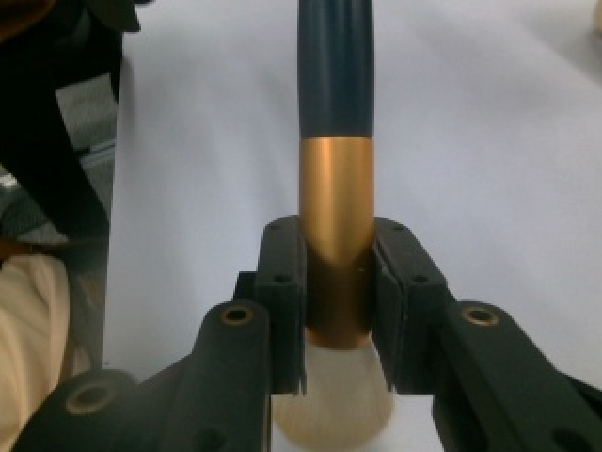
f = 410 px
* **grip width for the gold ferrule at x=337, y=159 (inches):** 0.5
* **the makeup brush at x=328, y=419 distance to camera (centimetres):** 7.7
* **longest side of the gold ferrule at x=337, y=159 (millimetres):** 41
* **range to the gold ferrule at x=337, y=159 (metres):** 0.073
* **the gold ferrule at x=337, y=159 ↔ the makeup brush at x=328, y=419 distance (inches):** 1.9
